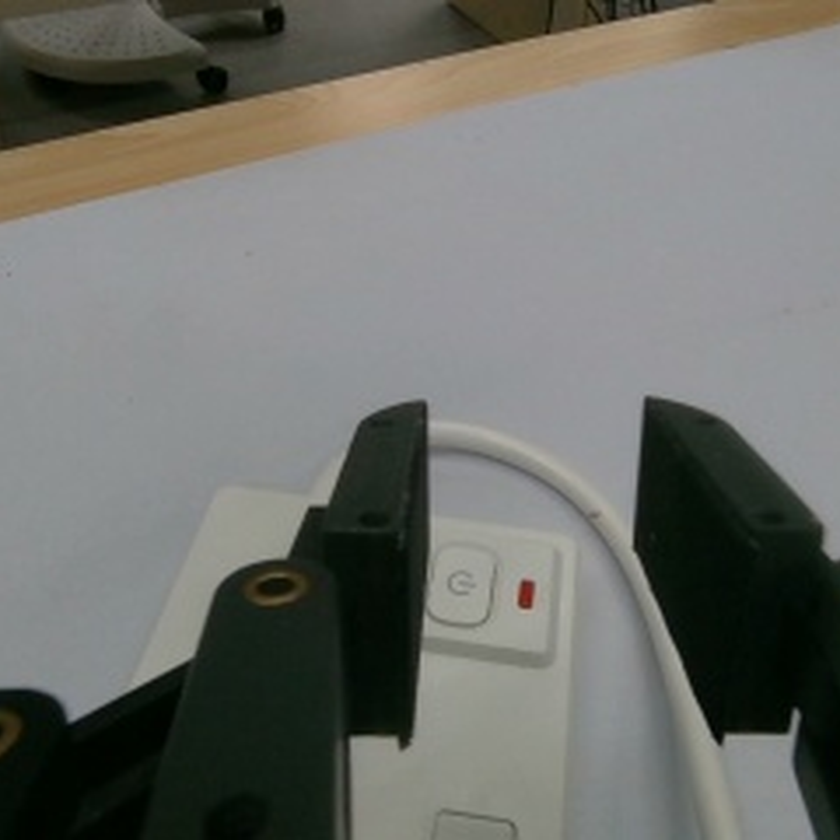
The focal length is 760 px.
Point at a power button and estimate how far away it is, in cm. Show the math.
Position in the image: (463, 582)
Edge pixels: (455, 625), (466, 549)
Apparent size = √((466 - 455)² + (625 - 549)²) = 77 px
Actual size ≈ 1.7 cm
Depth = focal length · actual size / apparent size = 760 · 1.7 / 77 = 16.8 cm
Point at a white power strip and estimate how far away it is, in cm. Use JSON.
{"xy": [467, 785], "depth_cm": 13.6}
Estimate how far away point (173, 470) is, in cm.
21.1
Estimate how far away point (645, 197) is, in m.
0.31
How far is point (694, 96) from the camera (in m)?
0.37
